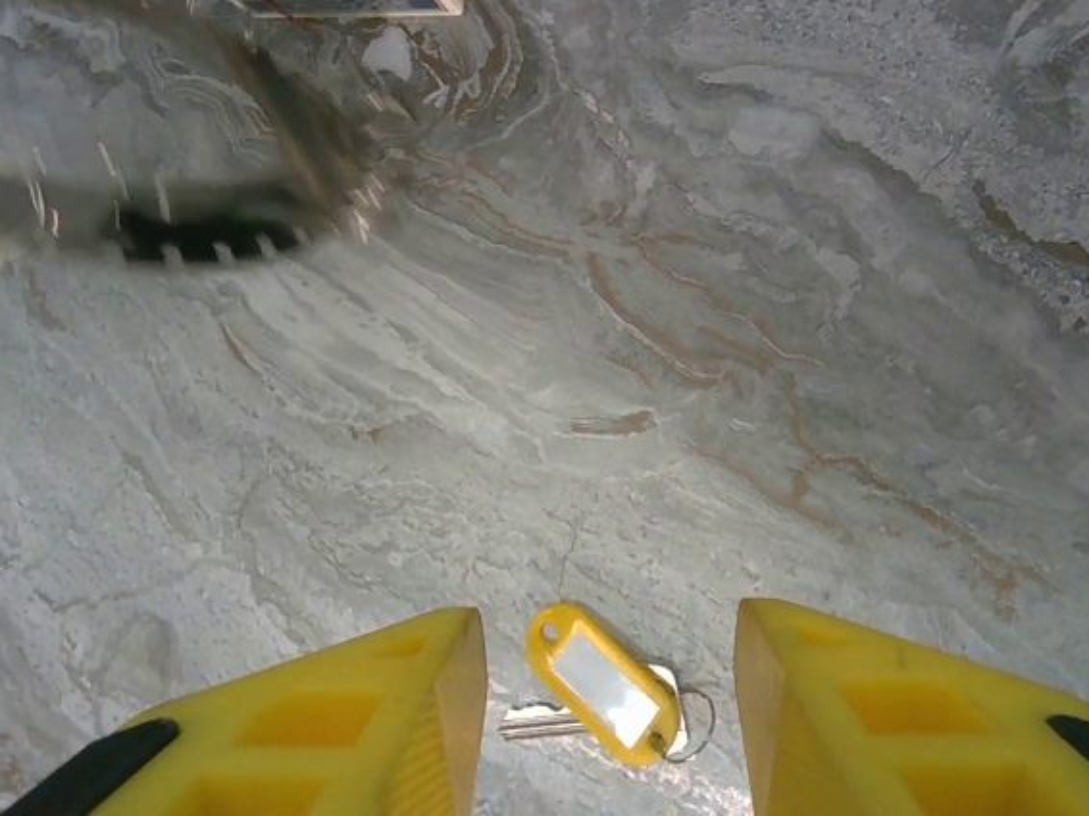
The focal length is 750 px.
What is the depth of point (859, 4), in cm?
20.5
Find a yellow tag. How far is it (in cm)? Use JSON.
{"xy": [614, 695], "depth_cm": 19.6}
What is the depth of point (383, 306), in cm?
23.9
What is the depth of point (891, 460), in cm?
18.7
